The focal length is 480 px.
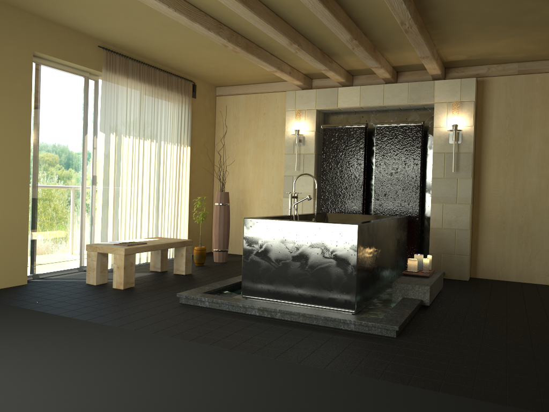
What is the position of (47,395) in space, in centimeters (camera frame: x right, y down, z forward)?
(-107, 92, 224)

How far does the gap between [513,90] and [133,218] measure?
493 centimetres

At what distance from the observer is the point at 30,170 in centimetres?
491

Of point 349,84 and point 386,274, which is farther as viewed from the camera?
point 349,84

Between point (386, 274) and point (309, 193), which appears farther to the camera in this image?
point (309, 193)

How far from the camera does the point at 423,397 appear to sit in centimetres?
234

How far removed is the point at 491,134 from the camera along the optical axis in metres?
5.88

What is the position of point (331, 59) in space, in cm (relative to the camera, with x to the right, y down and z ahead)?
(70, -172, 586)

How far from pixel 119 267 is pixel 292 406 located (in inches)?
115

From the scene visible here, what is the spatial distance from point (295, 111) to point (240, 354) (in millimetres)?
4407

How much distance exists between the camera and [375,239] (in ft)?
14.3

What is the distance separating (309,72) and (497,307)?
12.6 ft

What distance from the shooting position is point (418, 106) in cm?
611

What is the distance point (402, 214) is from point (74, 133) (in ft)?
13.3

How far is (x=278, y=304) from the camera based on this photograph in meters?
3.84

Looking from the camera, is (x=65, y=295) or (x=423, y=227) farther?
(x=423, y=227)

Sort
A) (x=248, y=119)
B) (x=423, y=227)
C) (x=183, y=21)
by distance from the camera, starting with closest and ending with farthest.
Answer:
(x=183, y=21) < (x=423, y=227) < (x=248, y=119)

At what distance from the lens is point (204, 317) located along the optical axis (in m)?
3.68

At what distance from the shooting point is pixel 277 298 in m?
4.15

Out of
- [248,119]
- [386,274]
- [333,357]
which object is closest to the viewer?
[333,357]

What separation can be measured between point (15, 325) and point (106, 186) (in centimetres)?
248

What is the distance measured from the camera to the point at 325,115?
22.3 feet

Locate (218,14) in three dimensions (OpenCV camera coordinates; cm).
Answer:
(-53, -175, 452)
